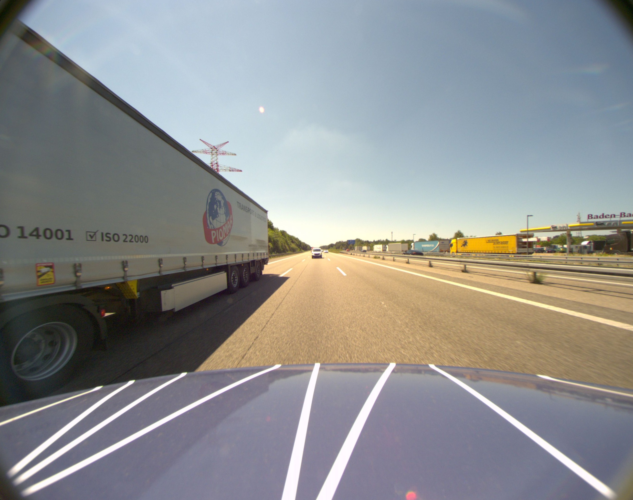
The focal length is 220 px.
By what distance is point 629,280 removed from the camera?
5609 millimetres

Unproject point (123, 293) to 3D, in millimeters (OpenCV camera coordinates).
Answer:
(-3415, 724, 3917)

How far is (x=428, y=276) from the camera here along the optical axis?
451 inches

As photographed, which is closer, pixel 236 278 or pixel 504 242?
pixel 236 278

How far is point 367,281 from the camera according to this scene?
1065cm

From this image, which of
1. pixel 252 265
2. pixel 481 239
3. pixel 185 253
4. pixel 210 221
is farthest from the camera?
pixel 481 239

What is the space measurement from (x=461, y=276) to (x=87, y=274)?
13425mm

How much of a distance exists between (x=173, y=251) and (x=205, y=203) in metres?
1.95

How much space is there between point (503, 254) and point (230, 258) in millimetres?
38306

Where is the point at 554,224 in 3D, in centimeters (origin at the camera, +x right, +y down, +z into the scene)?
(4327, -499, 4055)

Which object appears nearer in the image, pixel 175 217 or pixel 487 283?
pixel 175 217

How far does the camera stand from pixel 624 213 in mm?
34626

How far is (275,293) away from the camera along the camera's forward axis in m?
8.46

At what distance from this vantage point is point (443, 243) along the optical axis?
54.4m

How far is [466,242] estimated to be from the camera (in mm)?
44155

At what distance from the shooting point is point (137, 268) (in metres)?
3.72

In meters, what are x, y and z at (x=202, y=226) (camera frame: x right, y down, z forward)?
(-3.07, -0.70, 5.95)

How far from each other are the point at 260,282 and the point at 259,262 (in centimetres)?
105

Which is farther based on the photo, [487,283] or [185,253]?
[487,283]

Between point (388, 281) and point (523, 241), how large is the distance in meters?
37.7

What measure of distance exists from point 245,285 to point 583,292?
1187cm

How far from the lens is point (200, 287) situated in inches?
227

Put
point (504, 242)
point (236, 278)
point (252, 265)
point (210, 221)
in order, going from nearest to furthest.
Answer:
point (210, 221) → point (236, 278) → point (252, 265) → point (504, 242)
